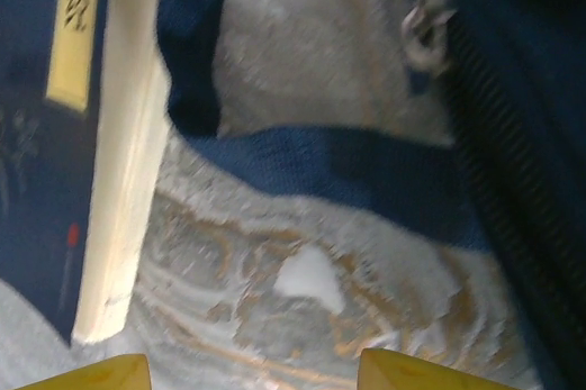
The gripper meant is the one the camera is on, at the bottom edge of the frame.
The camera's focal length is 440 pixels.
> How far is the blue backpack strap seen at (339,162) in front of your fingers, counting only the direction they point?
1.8 in
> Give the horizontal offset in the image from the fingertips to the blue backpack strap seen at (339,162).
Right: 0.9 in
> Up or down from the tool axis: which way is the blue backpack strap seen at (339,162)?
Up
